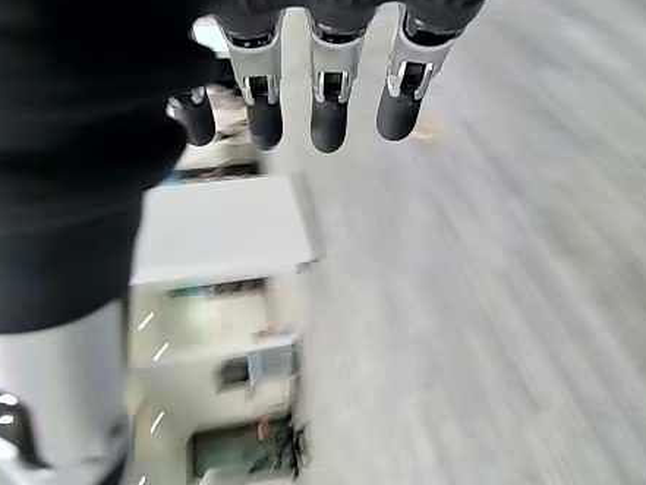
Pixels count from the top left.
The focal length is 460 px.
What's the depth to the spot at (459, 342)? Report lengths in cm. 121.2 cm
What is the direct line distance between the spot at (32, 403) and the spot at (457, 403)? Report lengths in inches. 45.4 in
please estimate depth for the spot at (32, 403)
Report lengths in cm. 8.8 cm
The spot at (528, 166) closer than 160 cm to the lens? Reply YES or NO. YES
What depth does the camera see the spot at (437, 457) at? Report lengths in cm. 107.5 cm
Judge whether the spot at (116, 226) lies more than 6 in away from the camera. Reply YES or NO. NO
